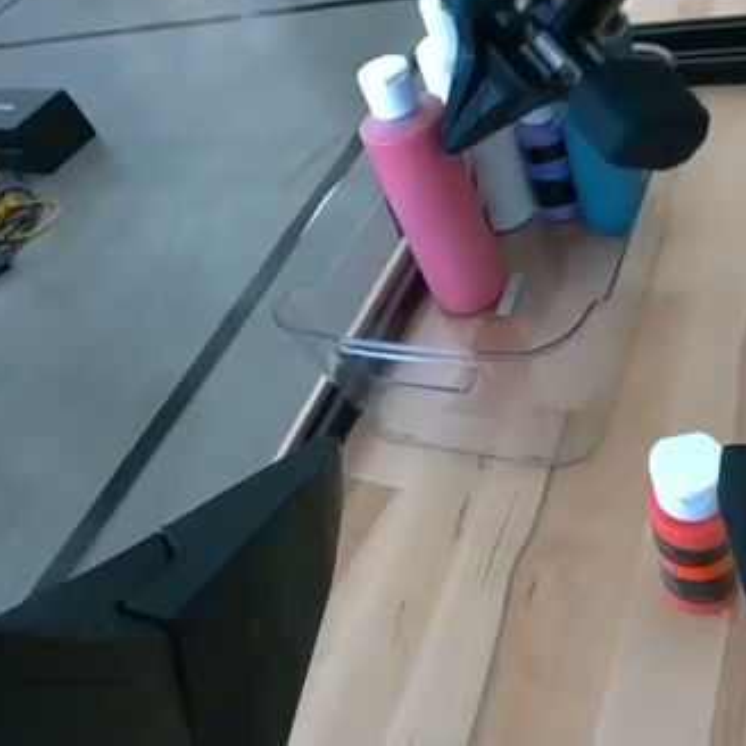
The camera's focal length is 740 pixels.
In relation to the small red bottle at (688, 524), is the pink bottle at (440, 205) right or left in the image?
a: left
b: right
a

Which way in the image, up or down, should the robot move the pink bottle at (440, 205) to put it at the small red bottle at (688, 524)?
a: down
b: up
a

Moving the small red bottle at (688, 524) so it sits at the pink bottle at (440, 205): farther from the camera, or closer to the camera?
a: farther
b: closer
a

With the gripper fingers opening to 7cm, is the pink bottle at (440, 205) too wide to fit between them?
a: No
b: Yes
a

